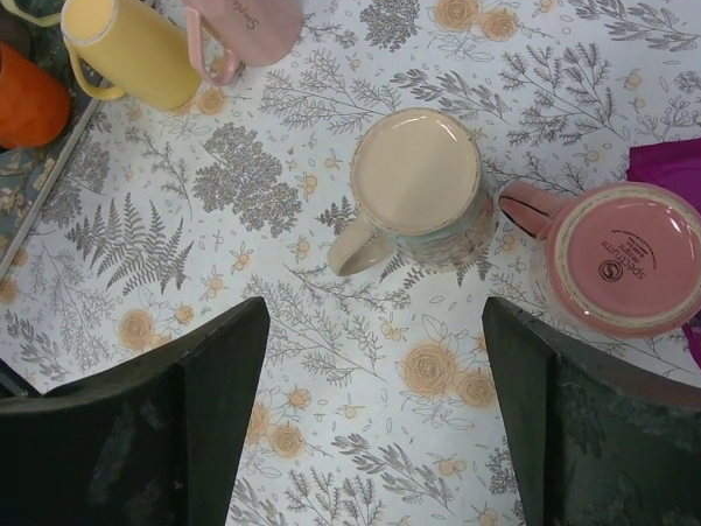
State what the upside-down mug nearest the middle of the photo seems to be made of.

Glazed ceramic

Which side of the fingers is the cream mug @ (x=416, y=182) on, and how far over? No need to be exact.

24 millimeters to the right

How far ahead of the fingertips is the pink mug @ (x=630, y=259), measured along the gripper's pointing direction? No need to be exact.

About 73 millimeters

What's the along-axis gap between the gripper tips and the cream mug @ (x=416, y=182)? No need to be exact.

About 111 millimeters

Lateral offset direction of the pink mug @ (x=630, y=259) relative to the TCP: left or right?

Right

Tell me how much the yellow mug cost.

Can't tell from the photo

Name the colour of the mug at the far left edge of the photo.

The mug at the far left edge is orange.

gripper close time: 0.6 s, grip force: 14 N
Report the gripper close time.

The gripper close time is 0.6 s.

